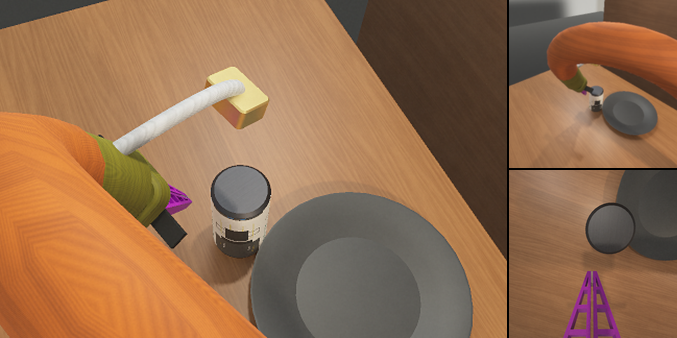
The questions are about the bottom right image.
Measured left/right from the fingertips, the plate sits 6.8 inches right.
I need to move sideways to line up with the can, and the move is 1.0 inches right.
Along where the gripper points, the separation between its tips and the can is 1.4 inches.
The approach depth from the fingertips to the plate is about 5.9 inches.
